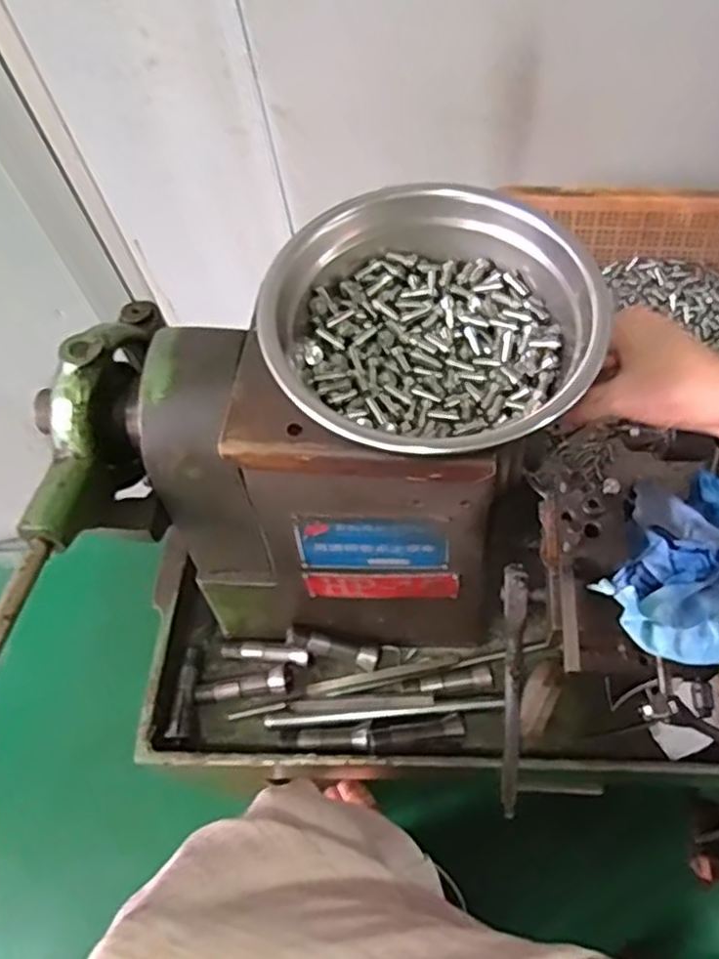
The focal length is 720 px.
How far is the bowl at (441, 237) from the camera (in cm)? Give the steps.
Endpoints: (254, 318), (612, 318)
True size ~ 19.1 cm
Size in pixels = 612 - 254 = 358 px
Depth = focal length * true size / size in pixels = 720 * 19.1 / 358 = 38.4 cm
